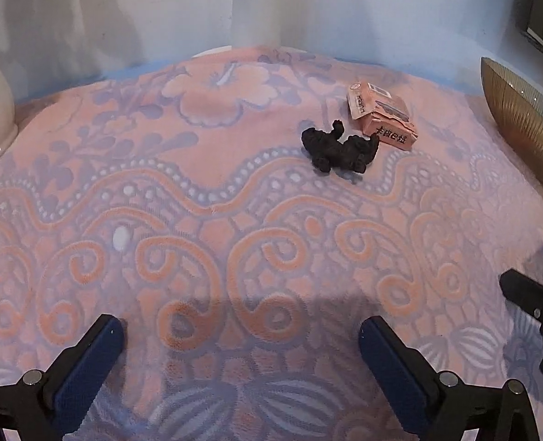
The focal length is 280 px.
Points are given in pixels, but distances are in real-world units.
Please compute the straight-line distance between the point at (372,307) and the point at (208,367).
7.4 cm.
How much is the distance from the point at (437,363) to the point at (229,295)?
10.1 cm.
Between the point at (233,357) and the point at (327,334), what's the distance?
3.9 cm.
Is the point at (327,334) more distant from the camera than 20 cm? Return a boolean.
False
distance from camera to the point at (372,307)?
11.6 cm.
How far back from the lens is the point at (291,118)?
18.2 cm.
